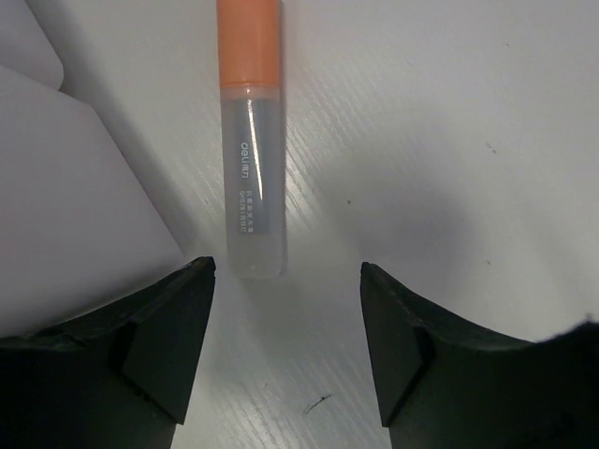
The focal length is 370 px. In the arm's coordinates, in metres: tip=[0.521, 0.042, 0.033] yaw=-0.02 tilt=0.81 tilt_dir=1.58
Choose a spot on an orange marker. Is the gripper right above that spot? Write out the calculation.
Orange marker: pixel (248, 22)
Where the gripper would land: (287, 262)
Error right in the image: about -0.014 m
Error up in the image: about 0.095 m
Image right, in the arm's axes = (cos(yaw), sin(yaw)) = (cos(-0.02), sin(-0.02)) = (1.000, -0.020)
Image up, in the arm's axes = (-sin(yaw), cos(yaw)) = (0.020, 1.000)
Move = error right * image right + error up * image up = -0.014 * (1.000, -0.020) + 0.095 * (0.020, 1.000) = (-0.012, 0.095) m
Goal = tip + move = (0.521, 0.042) + (-0.012, 0.095) = (0.509, 0.137) m
Length of the move = sqrt((-0.012)^2 + 0.095^2) = 0.096 m
Lined up (within 0.02 m)? 0.096 >= 0.02, so no
